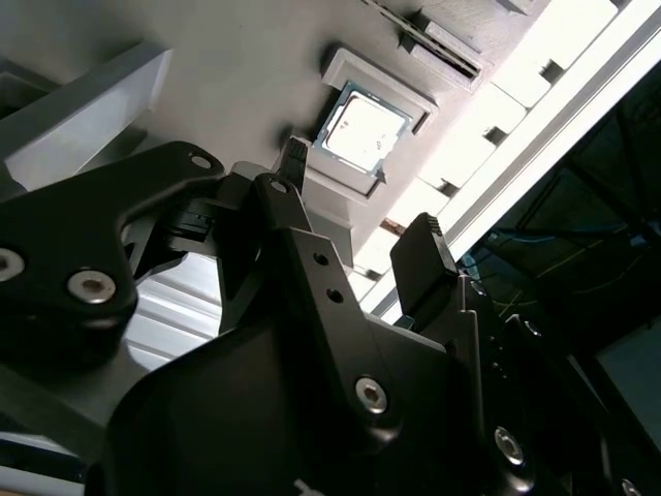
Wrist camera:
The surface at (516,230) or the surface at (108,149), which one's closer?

the surface at (108,149)

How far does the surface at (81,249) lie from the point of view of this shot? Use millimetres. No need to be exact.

67 millimetres

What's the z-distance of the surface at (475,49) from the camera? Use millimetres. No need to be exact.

197 millimetres

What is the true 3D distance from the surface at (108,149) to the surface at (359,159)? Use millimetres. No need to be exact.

137 millimetres

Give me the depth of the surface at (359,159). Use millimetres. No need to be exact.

214 millimetres

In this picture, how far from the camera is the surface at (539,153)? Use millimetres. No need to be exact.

235 millimetres

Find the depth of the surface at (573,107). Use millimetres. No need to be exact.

219 millimetres

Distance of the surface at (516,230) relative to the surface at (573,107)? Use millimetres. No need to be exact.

1032 millimetres

